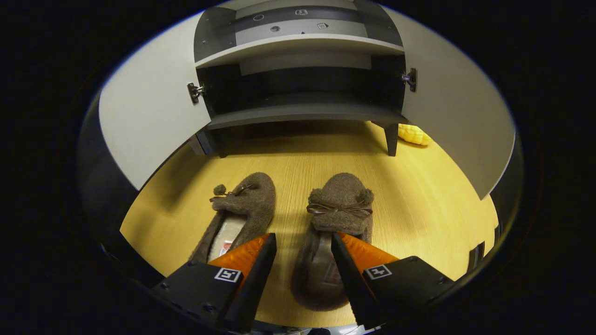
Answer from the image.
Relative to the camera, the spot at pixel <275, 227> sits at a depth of 21.1 cm.
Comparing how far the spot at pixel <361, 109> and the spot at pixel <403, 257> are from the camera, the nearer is the spot at pixel <403, 257>.
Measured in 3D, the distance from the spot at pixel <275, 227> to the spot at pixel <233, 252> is 11.9 cm.
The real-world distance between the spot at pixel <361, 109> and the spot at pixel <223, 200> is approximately 32.5 cm.
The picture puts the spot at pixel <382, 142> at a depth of 37.2 cm.
